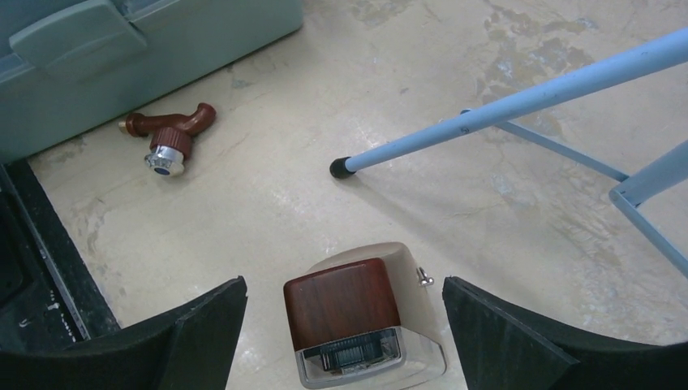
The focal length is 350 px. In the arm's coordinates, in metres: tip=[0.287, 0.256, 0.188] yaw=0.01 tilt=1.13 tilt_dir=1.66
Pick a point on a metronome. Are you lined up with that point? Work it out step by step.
Metronome: pixel (357, 321)
Spot straight below the gripper: (344, 286)
Offset right in the picture ≈ 0.009 m
Offset up in the picture ≈ -0.015 m
Picture right, in the arm's axes = (cos(yaw), sin(yaw)) = (cos(0.01), sin(0.01)) = (1.000, 0.010)
Picture up, in the arm's axes = (-sin(yaw), cos(yaw)) = (-0.010, 1.000)
Move = offset right × picture right + offset up × picture up = 0.009 × (1.000, 0.010) + (-0.015) × (-0.010, 1.000) = (0.009, -0.015) m
Target = tip + move = (0.287, 0.256) + (0.009, -0.015) = (0.296, 0.241) m
Length of the move = √(0.009² + (-0.015)²) = 0.017 m
Lined up (within 0.02 m)? 0.017 < 0.02, so yes
